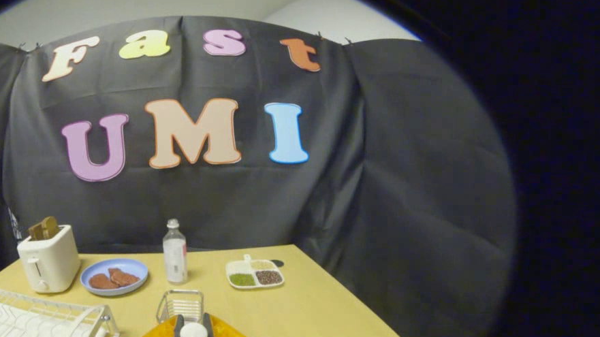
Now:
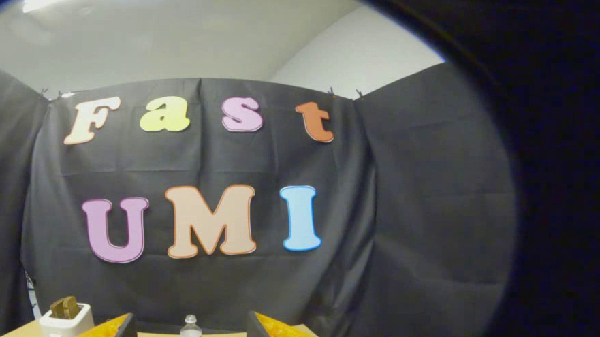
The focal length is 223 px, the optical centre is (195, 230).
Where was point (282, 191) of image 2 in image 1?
[267, 107]
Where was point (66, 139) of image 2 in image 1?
[44, 77]
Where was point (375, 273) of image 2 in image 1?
[366, 199]
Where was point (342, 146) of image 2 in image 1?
[329, 76]
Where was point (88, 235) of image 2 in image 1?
[68, 158]
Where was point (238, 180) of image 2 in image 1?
[221, 94]
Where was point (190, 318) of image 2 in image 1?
[172, 222]
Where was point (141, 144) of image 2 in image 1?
[120, 70]
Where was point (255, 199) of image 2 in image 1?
[238, 111]
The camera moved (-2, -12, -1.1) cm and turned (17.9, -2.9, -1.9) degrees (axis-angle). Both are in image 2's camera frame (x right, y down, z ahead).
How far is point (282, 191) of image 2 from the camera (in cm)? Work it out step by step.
Match in image 1: (267, 107)
Lens distortion: too large to triangulate
Depth ≈ 84.8 cm
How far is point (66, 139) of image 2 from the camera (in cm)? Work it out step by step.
Match in image 1: (44, 77)
Lens distortion: too large to triangulate
Depth ≈ 89.6 cm
